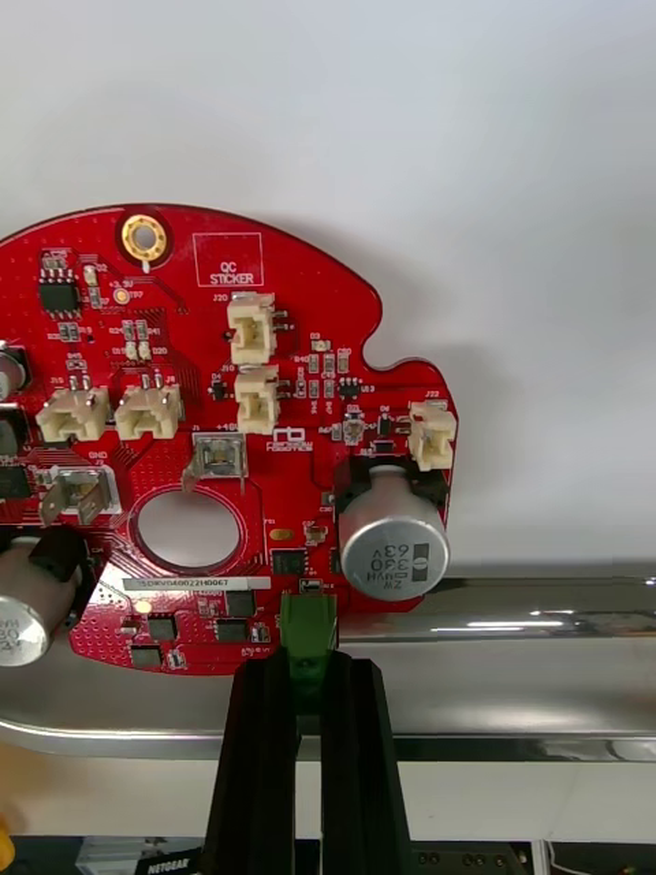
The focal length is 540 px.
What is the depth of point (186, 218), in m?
0.08
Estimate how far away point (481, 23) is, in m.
0.08
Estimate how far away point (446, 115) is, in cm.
8.3
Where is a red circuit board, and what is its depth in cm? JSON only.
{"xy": [321, 323], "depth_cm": 9.2}
